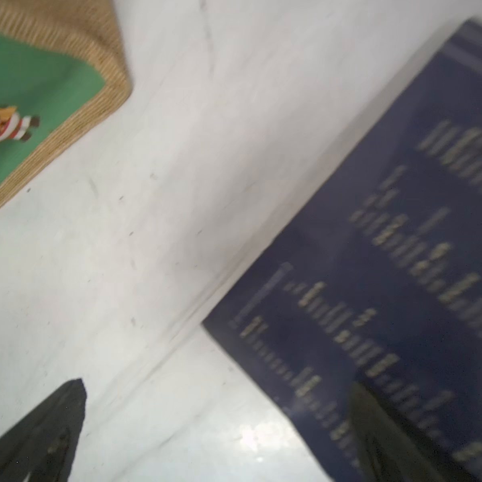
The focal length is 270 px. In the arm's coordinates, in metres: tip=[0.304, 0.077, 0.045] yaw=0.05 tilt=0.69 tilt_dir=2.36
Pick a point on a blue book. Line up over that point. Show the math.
Blue book: pixel (431, 285)
Where the gripper would land: (252, 361)
Error right in the image ≈ 0.062 m
Error up in the image ≈ 0.039 m
Image right, in the arm's axes = (cos(yaw), sin(yaw)) = (cos(0.05), sin(0.05)) = (0.999, 0.050)
Image up, in the arm's axes = (-sin(yaw), cos(yaw)) = (-0.050, 0.999)
Move = error right × image right + error up × image up = 0.062 × (0.999, 0.050) + 0.039 × (-0.050, 0.999) = (0.060, 0.042) m
Goal = tip + move = (0.304, 0.077) + (0.060, 0.042) = (0.364, 0.119) m
Length of the move = √(0.060² + 0.042²) = 0.073 m
Lined up to begin with (within 0.02 m)? 0.073 ≥ 0.02, so no
